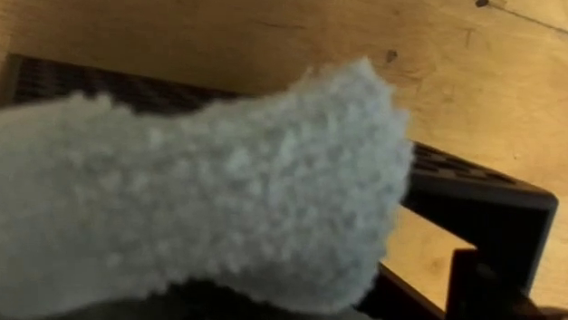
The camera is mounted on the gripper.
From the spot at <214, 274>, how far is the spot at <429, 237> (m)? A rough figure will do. Around 0.22m.
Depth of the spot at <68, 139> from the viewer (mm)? Close to 109mm.
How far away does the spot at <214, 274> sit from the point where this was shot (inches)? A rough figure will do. About 5in from the camera.
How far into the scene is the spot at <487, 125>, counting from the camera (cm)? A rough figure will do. The camera is 32cm from the spot at <487, 125>.
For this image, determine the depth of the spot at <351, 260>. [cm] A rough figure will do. Roughly 12cm from the viewpoint.
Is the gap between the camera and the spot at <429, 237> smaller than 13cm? No.
